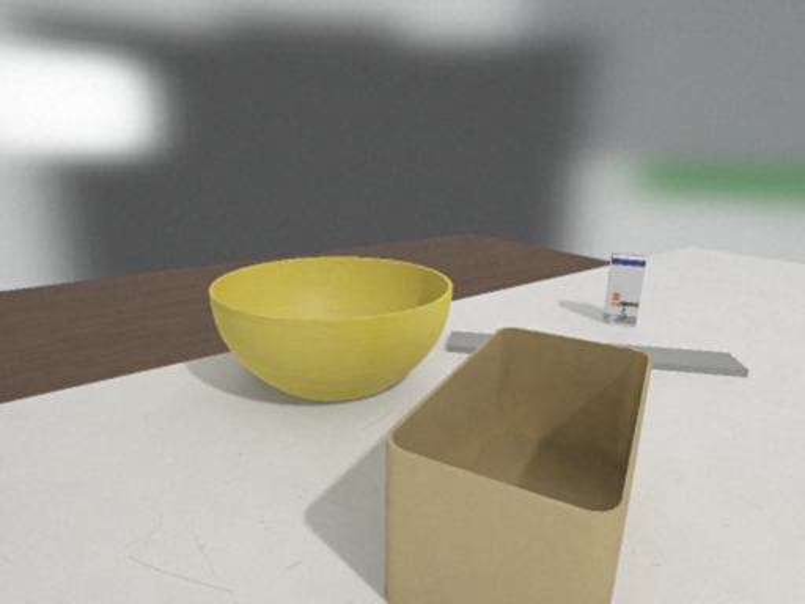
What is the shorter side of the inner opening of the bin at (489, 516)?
7.3 centimeters.

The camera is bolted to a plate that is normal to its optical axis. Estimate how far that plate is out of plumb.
17°.

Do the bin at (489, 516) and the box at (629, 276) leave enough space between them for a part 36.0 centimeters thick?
No.

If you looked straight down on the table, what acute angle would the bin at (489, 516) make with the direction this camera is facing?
28°.

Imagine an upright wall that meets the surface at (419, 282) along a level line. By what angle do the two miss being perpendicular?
83°.

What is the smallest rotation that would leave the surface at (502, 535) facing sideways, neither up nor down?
0°.

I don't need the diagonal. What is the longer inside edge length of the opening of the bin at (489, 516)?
13.3 centimeters.

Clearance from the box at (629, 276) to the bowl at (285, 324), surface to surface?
18.7 centimeters.

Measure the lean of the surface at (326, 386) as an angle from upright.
39°.

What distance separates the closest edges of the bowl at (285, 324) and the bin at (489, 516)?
4.8 centimeters.

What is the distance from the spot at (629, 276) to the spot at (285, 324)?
33.5 centimeters.

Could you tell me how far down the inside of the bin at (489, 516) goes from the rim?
6.4 centimeters.

